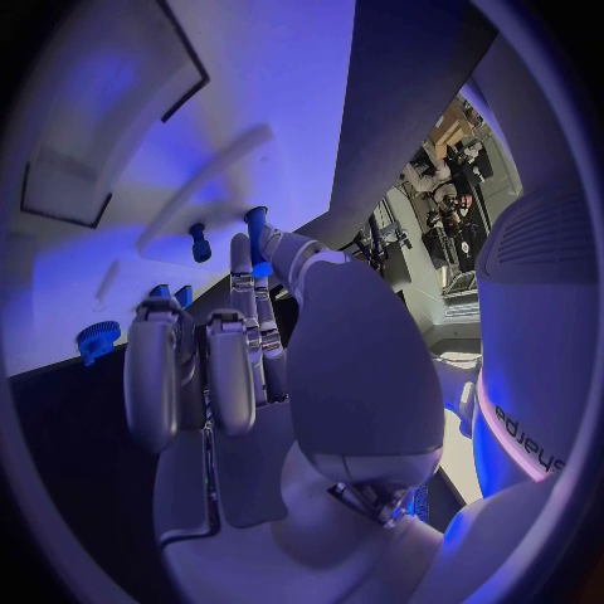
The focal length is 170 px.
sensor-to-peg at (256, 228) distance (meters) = 0.123
